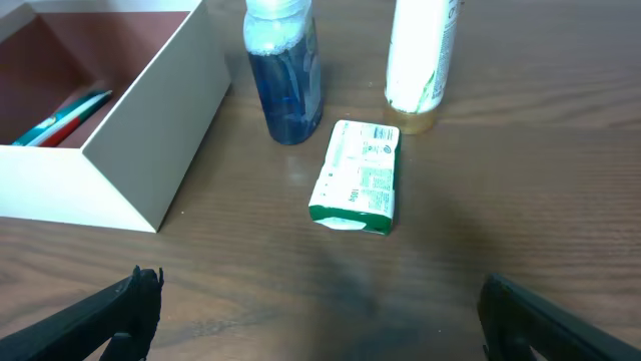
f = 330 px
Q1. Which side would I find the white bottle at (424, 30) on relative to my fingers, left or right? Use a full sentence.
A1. In the photo, the white bottle at (424, 30) is found to the right of the gripper.

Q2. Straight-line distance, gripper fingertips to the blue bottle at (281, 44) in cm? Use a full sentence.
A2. From the fingertips, the distance to the blue bottle at (281, 44) comes to 17.9cm.

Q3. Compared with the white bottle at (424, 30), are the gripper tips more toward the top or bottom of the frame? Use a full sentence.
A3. The gripper tips are nearer the bottom of the frame than the white bottle at (424, 30).

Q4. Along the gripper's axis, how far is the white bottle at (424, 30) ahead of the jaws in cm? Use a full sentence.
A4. The approach-axis offset between the TCP and the white bottle at (424, 30) is 16.8cm.

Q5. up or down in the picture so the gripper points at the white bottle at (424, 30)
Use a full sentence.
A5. For the fingers to point right at the white bottle at (424, 30), the wrist-cam view says move up.

